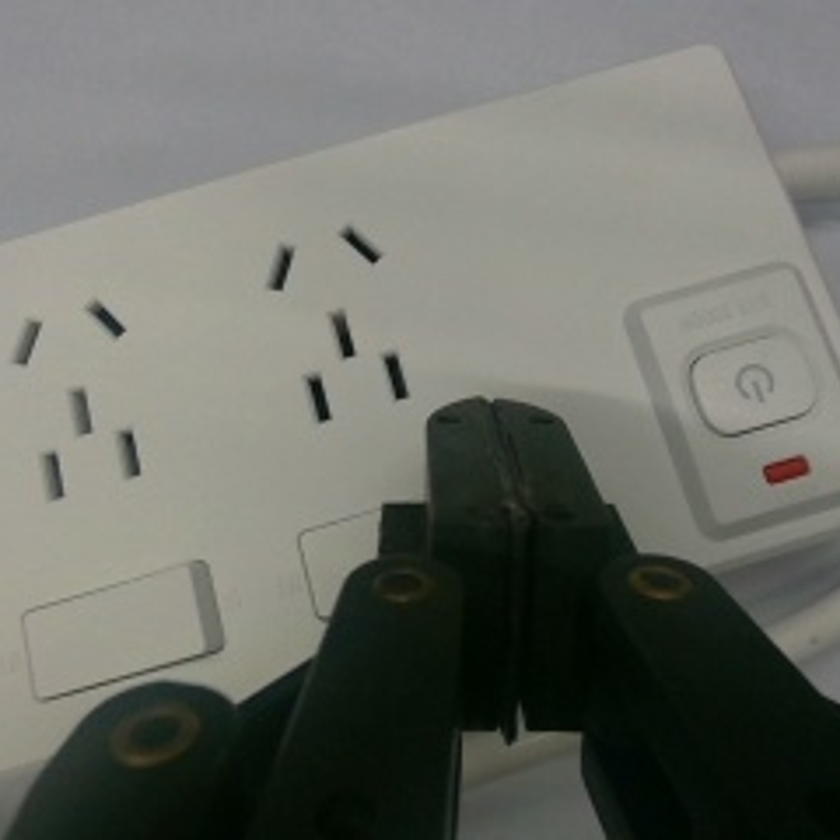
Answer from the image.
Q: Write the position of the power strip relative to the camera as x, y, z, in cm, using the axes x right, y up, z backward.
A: (-5.9, -0.5, -12.1)
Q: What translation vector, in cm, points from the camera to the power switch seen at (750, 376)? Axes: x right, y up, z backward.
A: (5.0, 0.6, -11.5)
